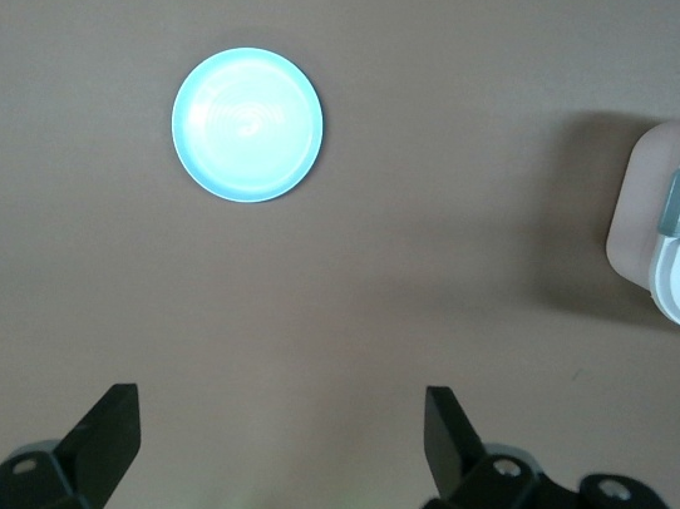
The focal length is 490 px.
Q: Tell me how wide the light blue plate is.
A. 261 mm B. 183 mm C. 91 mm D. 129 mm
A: B
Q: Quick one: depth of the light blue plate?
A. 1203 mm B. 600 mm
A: B
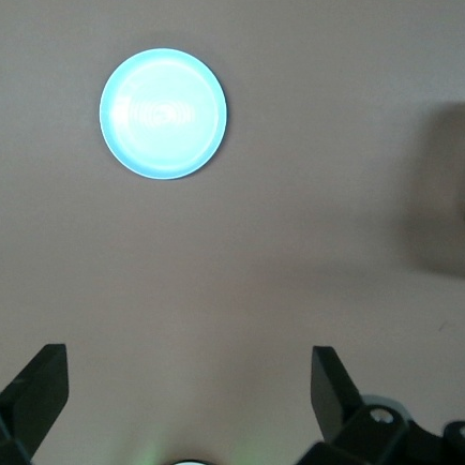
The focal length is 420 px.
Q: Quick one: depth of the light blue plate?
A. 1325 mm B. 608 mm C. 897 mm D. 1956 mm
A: B
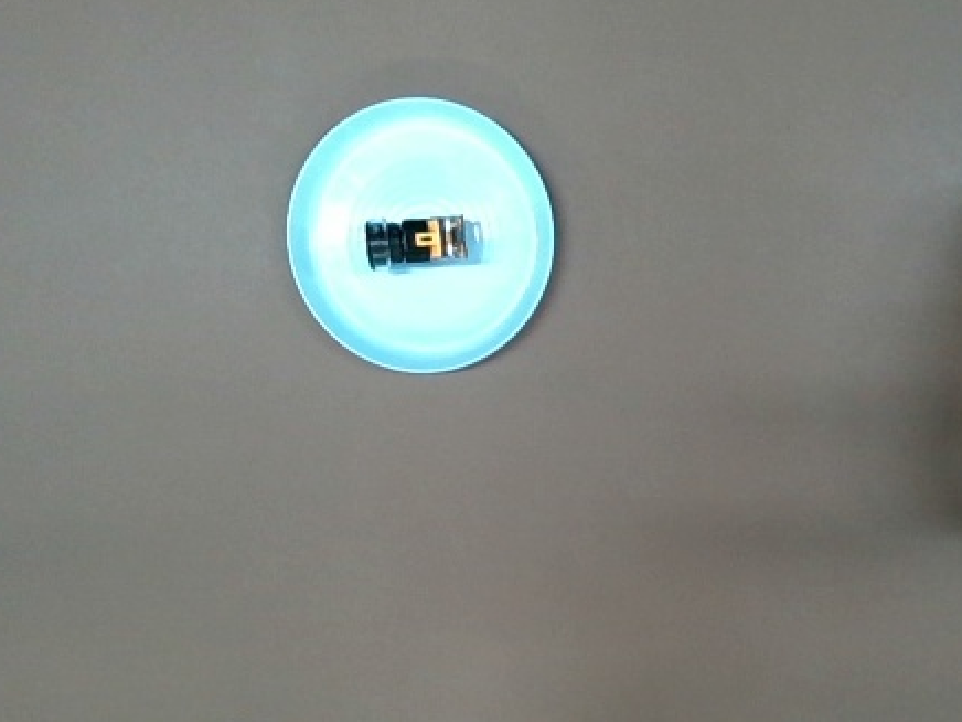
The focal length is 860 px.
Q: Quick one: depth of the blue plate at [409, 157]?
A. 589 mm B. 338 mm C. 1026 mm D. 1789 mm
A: A
